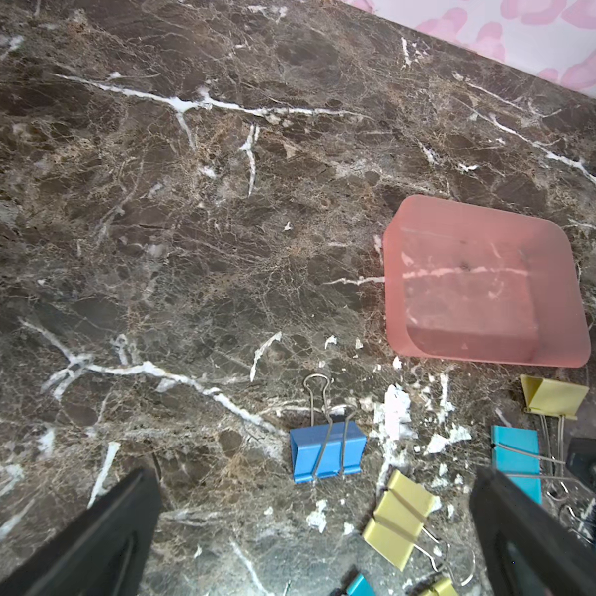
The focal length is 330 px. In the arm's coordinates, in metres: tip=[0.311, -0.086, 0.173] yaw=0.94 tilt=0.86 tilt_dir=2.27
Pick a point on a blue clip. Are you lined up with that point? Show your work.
Blue clip: at (327, 445)
Going straight down, the gripper lands at: (257, 451)
Gap right in the picture ≈ 0.046 m
Gap up in the picture ≈ 0.004 m
Picture right, in the arm's axes = (cos(yaw), sin(yaw)) = (cos(0.94), sin(0.94)) = (0.590, 0.808)
Picture up, in the arm's axes = (-sin(yaw), cos(yaw)) = (-0.808, 0.590)
Move = gap right × picture right + gap up × picture up = 0.046 × (0.590, 0.808) + 0.004 × (-0.808, 0.590) = (0.024, 0.040) m
Target = tip + move = (0.311, -0.086) + (0.024, 0.040) = (0.335, -0.046) m
Distance to move = √(0.024² + 0.040²) = 0.047 m
Lined up (within 0.02 m)? 0.047 ≥ 0.02, so no
